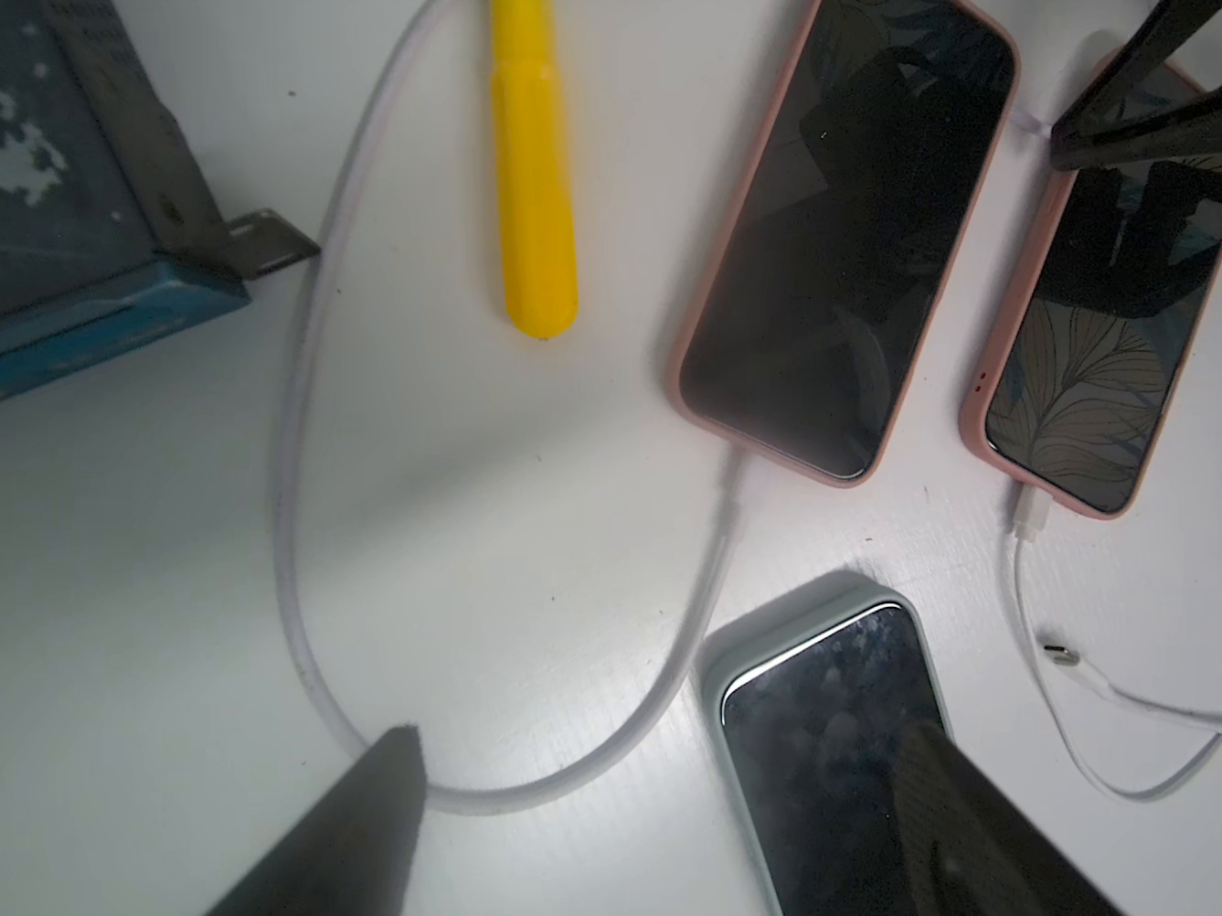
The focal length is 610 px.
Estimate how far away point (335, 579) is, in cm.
16.3
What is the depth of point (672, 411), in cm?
18.6
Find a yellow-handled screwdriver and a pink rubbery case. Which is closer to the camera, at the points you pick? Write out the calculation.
Yellow-handled screwdriver: pixel (532, 140), depth ≈ 15.9 cm
Pink rubbery case: pixel (844, 207), depth ≈ 18.6 cm
Depths: 15.9 < 18.6
Closer to the camera: yellow-handled screwdriver
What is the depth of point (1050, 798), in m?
0.22
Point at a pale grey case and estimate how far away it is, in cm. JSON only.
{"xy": [826, 768], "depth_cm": 18.9}
